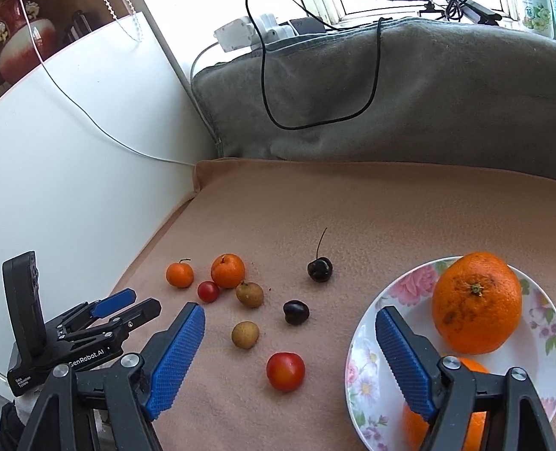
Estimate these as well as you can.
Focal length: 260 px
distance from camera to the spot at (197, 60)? 42.1 centimeters
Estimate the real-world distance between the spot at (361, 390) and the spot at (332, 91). 31.7 centimeters
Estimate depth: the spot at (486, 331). 11.9 centimeters
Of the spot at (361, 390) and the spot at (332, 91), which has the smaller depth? the spot at (361, 390)
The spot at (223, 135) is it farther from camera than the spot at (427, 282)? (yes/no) yes
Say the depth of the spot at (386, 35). 21.7 centimeters
